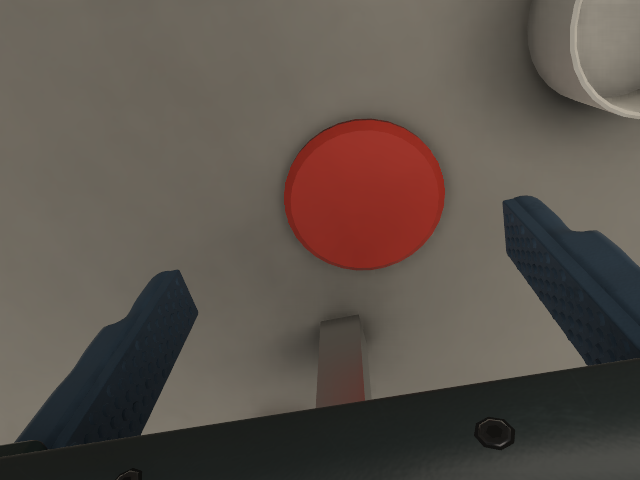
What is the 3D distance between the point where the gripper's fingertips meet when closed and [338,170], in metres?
0.079

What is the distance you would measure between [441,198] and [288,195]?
79mm

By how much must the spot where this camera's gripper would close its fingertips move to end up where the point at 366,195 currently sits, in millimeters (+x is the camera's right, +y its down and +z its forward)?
(17, -30, 72)

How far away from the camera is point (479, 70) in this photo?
0.669 ft

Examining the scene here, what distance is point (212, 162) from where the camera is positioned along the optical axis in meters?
0.228

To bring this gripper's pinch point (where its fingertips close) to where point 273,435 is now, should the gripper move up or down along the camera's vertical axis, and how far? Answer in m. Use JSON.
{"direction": "down", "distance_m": 0.021}

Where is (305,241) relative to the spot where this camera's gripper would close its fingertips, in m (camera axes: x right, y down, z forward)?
(-0.014, -0.006, 0.085)

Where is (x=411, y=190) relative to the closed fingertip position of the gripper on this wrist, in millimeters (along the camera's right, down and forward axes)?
(40, -32, 70)

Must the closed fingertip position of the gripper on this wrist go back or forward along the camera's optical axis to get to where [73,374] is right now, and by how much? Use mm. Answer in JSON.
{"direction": "back", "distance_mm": 40}

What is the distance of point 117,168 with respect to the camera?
0.232m

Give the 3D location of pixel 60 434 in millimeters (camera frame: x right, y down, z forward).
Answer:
(-56, 42, 94)

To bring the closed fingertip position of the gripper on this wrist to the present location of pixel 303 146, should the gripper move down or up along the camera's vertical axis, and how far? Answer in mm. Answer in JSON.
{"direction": "up", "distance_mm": 55}

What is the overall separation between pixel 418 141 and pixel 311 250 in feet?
0.263

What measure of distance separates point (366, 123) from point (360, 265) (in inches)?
3.03

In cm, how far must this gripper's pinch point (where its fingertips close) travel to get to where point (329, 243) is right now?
8.6

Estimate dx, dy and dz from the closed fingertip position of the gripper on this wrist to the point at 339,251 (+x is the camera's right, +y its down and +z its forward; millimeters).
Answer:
(4, -1, 87)

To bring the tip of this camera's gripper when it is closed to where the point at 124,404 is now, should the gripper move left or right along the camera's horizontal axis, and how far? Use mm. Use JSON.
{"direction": "left", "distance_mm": 56}

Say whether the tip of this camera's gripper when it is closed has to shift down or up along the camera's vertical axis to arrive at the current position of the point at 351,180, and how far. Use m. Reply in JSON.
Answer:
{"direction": "up", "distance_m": 0.037}

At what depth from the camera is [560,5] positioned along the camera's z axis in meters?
0.166

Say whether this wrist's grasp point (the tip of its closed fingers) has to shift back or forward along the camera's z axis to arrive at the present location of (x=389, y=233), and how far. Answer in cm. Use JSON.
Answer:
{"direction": "forward", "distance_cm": 8.1}
